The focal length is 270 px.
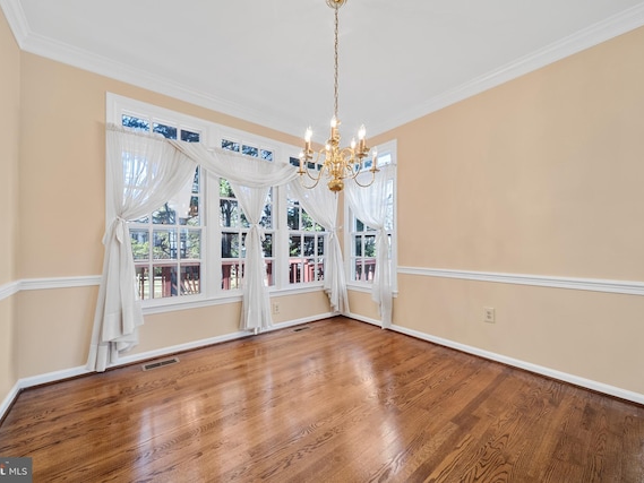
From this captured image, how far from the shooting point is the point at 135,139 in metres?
2.62

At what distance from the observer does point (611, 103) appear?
217 cm

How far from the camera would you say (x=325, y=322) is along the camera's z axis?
4.08 m

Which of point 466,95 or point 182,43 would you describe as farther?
point 466,95

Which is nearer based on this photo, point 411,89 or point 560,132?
point 560,132

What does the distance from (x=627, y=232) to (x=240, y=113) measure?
384cm

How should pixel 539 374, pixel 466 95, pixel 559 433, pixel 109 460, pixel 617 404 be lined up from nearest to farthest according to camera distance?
pixel 109 460
pixel 559 433
pixel 617 404
pixel 539 374
pixel 466 95

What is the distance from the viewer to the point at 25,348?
85.5 inches

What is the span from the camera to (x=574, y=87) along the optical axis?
2.34 m

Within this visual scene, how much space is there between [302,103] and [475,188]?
2.20 meters

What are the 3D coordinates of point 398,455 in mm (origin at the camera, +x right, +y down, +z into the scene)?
(429, 1203, 1555)

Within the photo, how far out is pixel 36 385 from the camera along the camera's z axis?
2208 mm

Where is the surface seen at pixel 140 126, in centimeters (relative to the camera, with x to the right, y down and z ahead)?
(-186, -118, 276)

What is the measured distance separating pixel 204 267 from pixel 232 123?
177cm

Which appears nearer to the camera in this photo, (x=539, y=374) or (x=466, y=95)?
(x=539, y=374)

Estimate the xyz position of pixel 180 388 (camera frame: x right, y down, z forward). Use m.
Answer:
(-1.17, 1.21, 2.24)

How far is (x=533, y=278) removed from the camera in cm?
256

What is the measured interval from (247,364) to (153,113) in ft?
8.96

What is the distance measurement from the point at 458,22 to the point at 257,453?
3256 millimetres

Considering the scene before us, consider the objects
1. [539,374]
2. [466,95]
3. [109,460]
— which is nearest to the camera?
[109,460]

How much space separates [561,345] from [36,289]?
4.44 meters

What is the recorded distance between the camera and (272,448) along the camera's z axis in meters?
1.59

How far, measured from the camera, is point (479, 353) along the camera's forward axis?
290 cm
